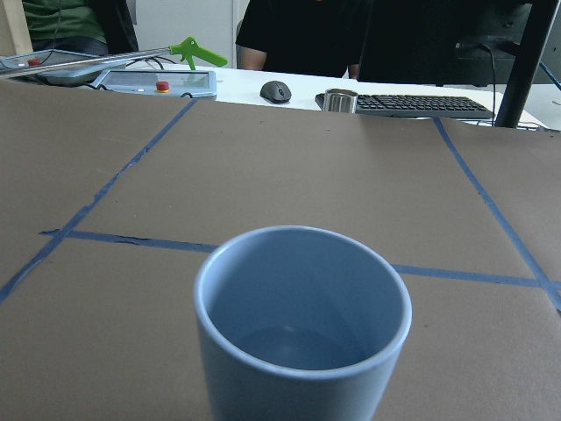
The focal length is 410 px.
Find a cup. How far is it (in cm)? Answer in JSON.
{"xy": [302, 310], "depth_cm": 20.0}
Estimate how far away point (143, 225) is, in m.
0.357
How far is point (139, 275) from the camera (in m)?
0.300
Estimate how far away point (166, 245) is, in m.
0.335
